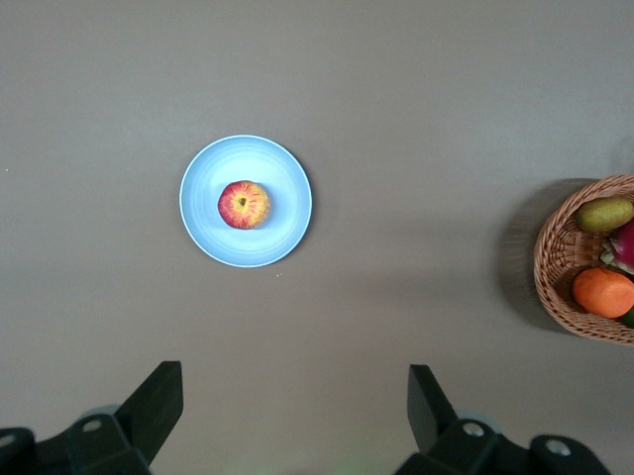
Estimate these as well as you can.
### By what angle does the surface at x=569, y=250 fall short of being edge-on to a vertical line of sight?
Approximately 88°

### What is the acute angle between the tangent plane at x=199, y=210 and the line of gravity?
Approximately 69°

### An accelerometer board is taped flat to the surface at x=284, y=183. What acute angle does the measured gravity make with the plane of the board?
Approximately 81°

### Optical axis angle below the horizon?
Approximately 81°

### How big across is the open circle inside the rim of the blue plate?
Approximately 18 cm

